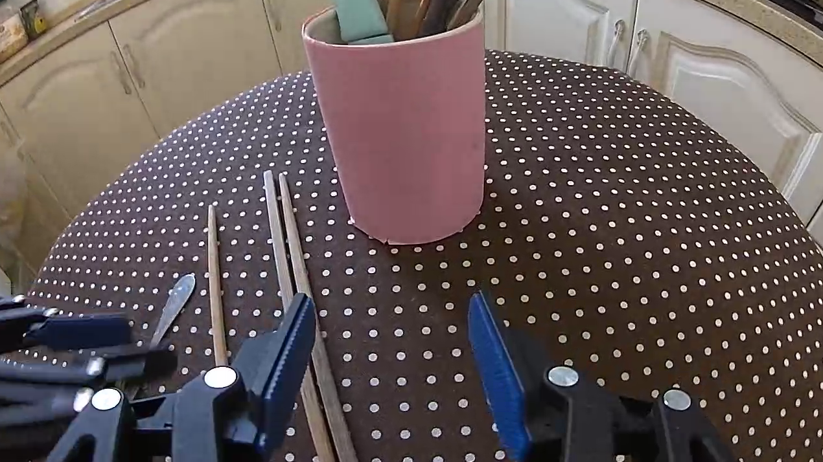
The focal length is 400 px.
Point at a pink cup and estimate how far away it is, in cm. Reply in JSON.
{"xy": [400, 131], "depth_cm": 16.2}
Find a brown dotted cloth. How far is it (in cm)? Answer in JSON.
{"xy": [615, 268], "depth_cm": 17.9}
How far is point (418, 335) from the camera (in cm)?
17.1
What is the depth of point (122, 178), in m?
0.293
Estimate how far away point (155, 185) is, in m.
0.278
